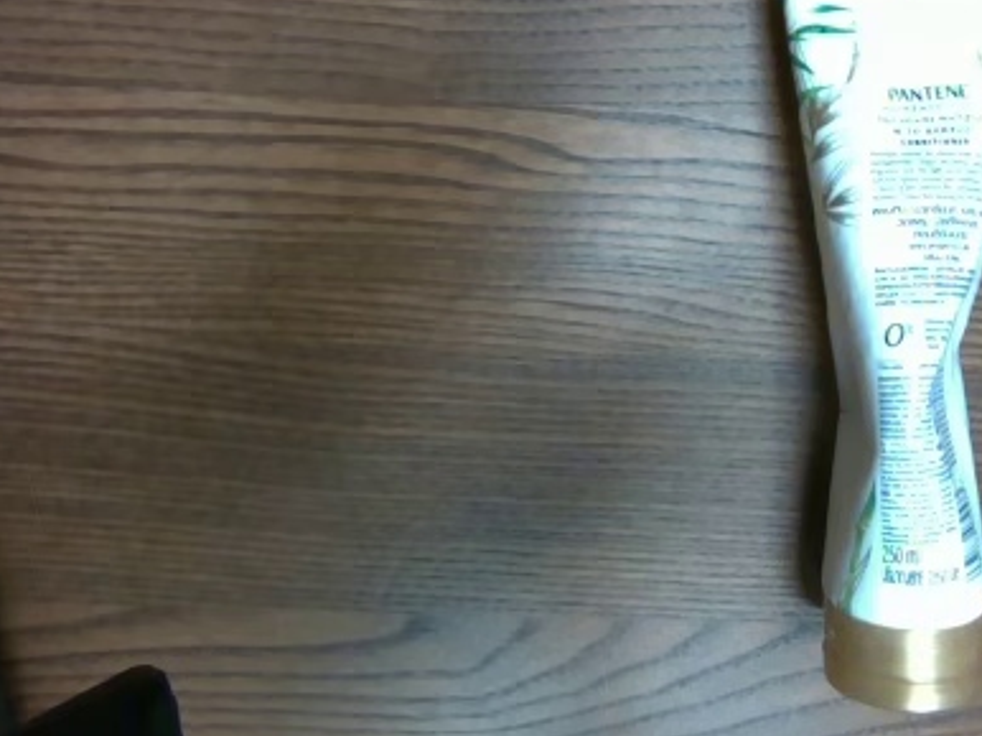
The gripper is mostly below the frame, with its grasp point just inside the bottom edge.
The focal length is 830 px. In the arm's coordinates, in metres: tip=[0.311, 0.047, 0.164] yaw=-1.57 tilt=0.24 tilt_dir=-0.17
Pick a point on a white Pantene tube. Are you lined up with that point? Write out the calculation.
White Pantene tube: at (912, 39)
Spot straight below the gripper: (575, 410)
Error right in the picture ≈ 0.089 m
Error up in the picture ≈ 0.107 m
Picture right, in the arm's axes = (cos(yaw), sin(yaw)) = (cos(-1.57), sin(-1.57)) = (0.001, -1.000)
Picture up, in the arm's axes = (-sin(yaw), cos(yaw)) = (1.000, 0.001)
Move = error right · picture right + error up · picture up = 0.089 · (0.001, -1.000) + 0.107 · (1.000, 0.001) = (0.107, -0.089) m
Goal = tip + move = (0.311, 0.047) + (0.107, -0.089) = (0.418, -0.042) m
Length of the move = √(0.107² + (-0.089)²) = 0.139 m
Lined up (within 0.02 m)? 0.139 ≥ 0.02, so no
